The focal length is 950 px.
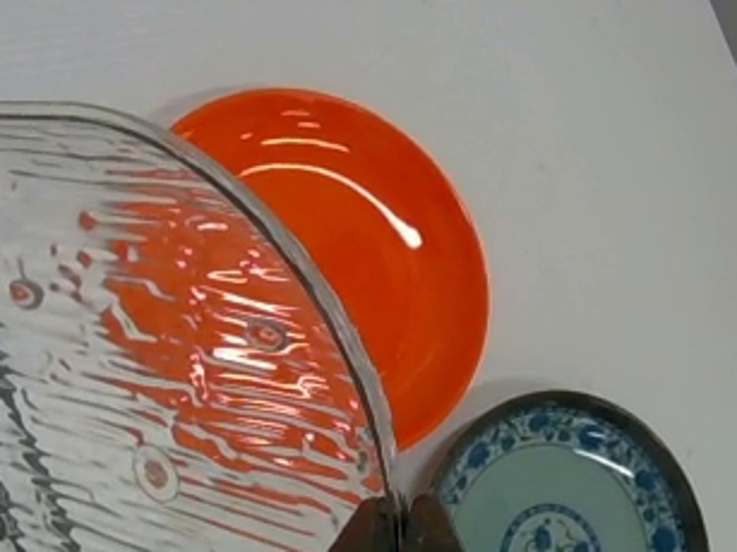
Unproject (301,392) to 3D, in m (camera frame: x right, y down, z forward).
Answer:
(-0.012, 0.021, 0.168)

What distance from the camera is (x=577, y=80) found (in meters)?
0.481

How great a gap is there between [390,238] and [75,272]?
23.7 centimetres

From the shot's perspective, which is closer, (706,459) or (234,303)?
(234,303)

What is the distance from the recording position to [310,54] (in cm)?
41.8

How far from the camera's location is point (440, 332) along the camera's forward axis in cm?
39.4

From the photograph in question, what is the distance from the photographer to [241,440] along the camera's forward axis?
6.75 inches

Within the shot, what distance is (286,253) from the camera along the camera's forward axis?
0.546 feet

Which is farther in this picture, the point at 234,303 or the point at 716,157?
the point at 716,157

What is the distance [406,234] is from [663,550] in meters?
0.183

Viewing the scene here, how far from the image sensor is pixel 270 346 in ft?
0.553

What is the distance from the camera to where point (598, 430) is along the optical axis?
0.411 metres

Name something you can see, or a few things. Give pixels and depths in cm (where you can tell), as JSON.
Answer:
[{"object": "orange plate", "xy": [363, 246], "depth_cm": 39.6}, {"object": "teal-patterned plate", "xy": [579, 546], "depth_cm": 39.8}, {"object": "clear rippled glass plate", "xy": [99, 390]}]

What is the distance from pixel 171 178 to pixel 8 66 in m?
0.224

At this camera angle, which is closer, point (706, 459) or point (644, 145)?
point (706, 459)

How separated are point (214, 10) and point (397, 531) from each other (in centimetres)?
32.2

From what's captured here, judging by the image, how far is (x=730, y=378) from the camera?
1.539 feet

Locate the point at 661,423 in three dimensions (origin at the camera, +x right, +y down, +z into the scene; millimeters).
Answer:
(140, 70, 442)
